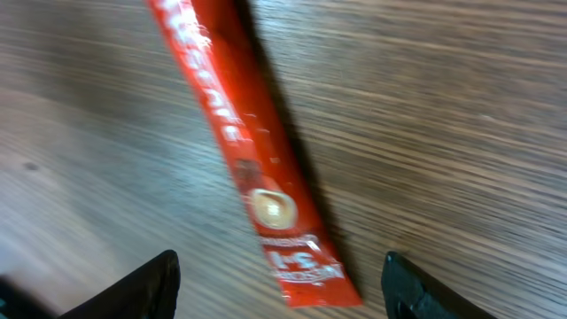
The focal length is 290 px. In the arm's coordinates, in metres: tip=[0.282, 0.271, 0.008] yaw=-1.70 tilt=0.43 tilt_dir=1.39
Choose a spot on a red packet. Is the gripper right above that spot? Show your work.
Red packet: pixel (199, 23)
Spot straight below the gripper: (291, 246)
Offset right in the image ≈ -0.029 m
Offset up in the image ≈ 0.072 m
Image right, in the arm's axes = (cos(yaw), sin(yaw)) = (cos(-1.70), sin(-1.70)) = (-0.129, -0.992)
Image up, in the arm's axes = (-sin(yaw), cos(yaw)) = (0.992, -0.129)
Move = offset right × image right + offset up × image up = -0.029 × (-0.129, -0.992) + 0.072 × (0.992, -0.129) = (0.075, 0.019) m
Goal = tip + move = (0.282, 0.271) + (0.075, 0.019) = (0.357, 0.290) m
Length of the move = √(0.075² + 0.019²) = 0.077 m
Lined up (within 0.02 m)? 0.077 ≥ 0.02, so no
